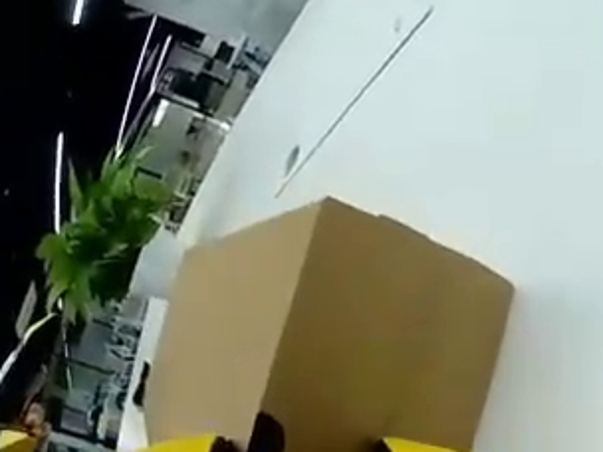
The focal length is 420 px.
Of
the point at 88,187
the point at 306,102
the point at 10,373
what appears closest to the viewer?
the point at 10,373

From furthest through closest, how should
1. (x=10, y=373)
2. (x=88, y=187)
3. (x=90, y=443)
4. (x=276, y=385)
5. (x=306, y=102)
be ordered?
(x=90, y=443)
(x=88, y=187)
(x=306, y=102)
(x=10, y=373)
(x=276, y=385)

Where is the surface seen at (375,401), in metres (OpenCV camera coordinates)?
(0.022, 0.051, 0.113)

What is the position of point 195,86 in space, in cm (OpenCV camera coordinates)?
(-139.7, -189.2, 525.7)

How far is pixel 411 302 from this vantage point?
12.0 cm

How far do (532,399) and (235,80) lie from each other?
552.5 centimetres

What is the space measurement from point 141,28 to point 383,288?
5802mm

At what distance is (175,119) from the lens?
17.898 feet

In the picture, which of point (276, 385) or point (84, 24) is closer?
point (276, 385)

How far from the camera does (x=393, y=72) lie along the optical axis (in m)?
0.332

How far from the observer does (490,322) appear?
5.30 inches

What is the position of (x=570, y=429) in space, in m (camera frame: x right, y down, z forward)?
(0.092, 0.066, 0.107)

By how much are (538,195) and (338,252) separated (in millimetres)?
105

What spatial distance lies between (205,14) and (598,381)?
213.17 inches

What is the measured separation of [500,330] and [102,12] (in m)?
5.467

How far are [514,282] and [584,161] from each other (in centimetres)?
5.9

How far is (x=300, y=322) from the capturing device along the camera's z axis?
108 mm

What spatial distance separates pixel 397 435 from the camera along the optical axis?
0.115 meters

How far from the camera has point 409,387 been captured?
11.8cm

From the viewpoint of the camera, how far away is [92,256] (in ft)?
2.333

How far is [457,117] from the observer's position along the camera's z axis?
0.233m

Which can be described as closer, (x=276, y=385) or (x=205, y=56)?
(x=276, y=385)

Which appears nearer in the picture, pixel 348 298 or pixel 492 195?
pixel 348 298
